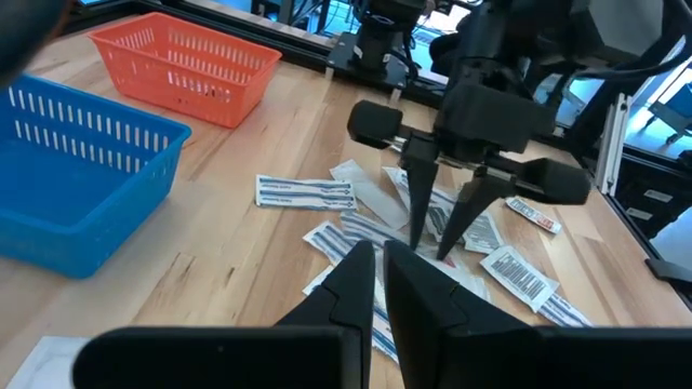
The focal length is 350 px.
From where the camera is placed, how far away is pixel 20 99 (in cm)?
25.1

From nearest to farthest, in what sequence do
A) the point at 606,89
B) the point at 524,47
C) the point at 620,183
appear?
the point at 524,47 < the point at 606,89 < the point at 620,183

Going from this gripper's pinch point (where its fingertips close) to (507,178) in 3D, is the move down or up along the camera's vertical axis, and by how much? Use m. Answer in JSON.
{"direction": "up", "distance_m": 0.033}

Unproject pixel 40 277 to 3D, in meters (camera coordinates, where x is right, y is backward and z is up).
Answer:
(-0.177, -0.199, -0.046)

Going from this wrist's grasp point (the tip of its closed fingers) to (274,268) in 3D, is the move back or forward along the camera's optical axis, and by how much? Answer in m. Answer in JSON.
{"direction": "forward", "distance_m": 0.137}

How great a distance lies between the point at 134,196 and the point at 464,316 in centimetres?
20.8

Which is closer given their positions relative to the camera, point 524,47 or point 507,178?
point 524,47

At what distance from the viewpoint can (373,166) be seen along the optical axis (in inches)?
15.00

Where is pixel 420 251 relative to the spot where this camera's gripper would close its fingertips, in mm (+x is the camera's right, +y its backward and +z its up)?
(51, -189, -26)

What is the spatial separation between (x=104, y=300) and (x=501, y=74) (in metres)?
0.285

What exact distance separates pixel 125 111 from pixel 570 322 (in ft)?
1.230

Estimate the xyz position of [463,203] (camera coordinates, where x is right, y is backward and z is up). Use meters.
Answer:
(0.090, -0.275, -0.005)

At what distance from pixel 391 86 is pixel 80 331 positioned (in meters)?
0.473

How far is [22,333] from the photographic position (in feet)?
0.577

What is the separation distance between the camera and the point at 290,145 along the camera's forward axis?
371mm

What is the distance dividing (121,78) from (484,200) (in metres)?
0.357

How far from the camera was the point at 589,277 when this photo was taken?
334 millimetres

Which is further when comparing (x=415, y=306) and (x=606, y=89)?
(x=606, y=89)

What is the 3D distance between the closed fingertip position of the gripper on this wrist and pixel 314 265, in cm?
15.6

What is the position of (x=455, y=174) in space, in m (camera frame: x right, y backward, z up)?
(0.127, -0.415, 0.028)

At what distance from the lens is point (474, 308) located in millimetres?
64

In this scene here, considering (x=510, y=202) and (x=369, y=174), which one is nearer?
(x=369, y=174)

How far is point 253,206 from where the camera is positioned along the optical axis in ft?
0.943

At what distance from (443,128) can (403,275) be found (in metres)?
0.189

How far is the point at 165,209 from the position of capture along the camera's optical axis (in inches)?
10.31

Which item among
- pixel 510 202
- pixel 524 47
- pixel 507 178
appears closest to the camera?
pixel 524 47

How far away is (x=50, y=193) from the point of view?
242 mm
